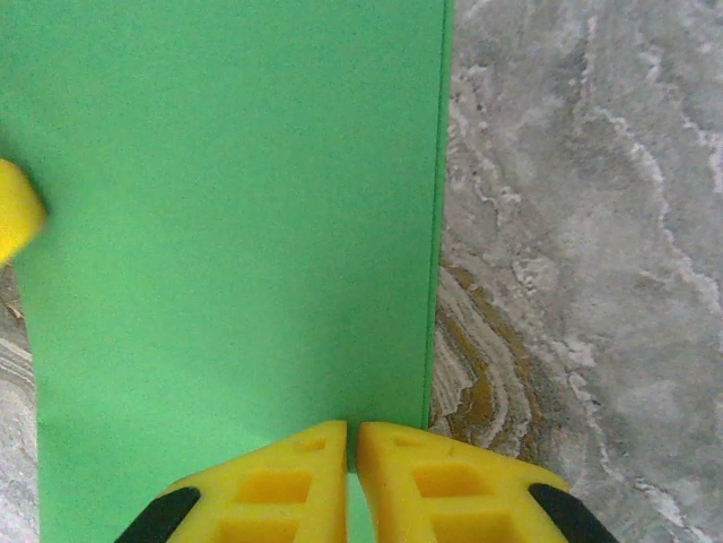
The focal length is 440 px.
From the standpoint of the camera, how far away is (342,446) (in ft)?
0.25

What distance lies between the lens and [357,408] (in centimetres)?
8.7

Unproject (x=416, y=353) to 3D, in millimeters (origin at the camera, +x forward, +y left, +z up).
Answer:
(80, -10, -15)

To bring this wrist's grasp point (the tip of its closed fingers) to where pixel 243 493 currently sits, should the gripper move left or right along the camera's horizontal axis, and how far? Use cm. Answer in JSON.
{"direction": "left", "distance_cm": 1.8}

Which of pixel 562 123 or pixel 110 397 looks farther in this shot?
pixel 110 397

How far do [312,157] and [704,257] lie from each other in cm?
6.1

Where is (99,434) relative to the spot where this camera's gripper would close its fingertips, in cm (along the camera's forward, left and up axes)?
(1.8, 6.8, -0.6)

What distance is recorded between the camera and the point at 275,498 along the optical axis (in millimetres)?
72

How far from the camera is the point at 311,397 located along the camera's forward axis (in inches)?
3.50

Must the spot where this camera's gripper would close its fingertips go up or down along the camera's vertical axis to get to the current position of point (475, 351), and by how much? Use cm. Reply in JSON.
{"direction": "up", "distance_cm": 2.1}

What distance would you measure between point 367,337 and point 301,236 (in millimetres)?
22

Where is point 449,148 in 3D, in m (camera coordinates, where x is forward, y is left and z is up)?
(0.068, -0.013, 0.019)

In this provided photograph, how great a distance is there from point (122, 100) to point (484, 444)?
92 mm

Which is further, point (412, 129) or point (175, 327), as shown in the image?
point (175, 327)

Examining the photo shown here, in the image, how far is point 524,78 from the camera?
62 mm

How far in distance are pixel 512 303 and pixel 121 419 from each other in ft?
0.31

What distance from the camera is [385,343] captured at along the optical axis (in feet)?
0.26

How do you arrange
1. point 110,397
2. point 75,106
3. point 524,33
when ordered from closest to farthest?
point 524,33 < point 75,106 < point 110,397

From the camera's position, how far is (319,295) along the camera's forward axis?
8.1cm

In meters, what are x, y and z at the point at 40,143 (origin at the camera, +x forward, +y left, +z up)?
(0.087, 0.064, 0.026)

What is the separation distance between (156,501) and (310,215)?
0.05 meters

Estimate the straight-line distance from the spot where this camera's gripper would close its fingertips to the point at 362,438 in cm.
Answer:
1.0

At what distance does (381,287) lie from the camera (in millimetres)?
77

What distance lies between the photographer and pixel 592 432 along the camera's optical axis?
0.253ft

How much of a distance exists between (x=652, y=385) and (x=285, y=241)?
6.6 centimetres

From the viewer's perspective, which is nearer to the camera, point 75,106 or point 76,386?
point 75,106

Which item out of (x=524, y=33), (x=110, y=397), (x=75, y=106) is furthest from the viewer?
(x=110, y=397)
